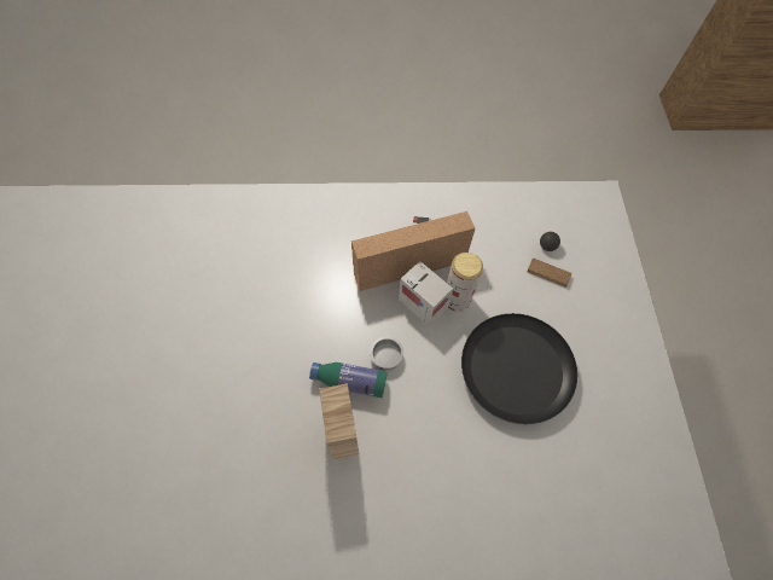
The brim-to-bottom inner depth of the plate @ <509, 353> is 1.8 centimetres.
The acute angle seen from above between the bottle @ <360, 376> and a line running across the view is 11 degrees.
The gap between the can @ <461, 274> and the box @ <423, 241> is 4.6 centimetres.
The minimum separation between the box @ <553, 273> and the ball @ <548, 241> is 2.6 centimetres.
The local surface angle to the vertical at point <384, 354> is 90 degrees.
